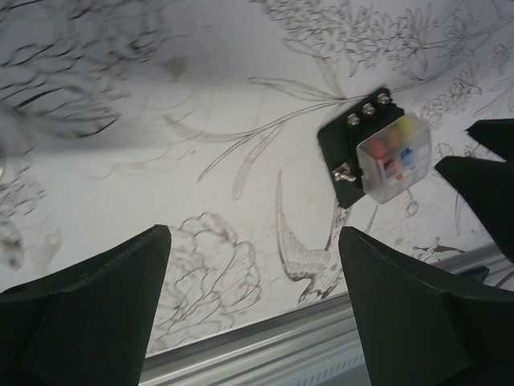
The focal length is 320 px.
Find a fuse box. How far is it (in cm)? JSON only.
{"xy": [377, 151], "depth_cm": 23.3}
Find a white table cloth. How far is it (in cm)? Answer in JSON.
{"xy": [201, 160], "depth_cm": 20.5}
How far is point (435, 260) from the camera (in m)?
0.43
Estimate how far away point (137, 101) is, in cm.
17.2
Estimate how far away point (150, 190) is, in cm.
19.8
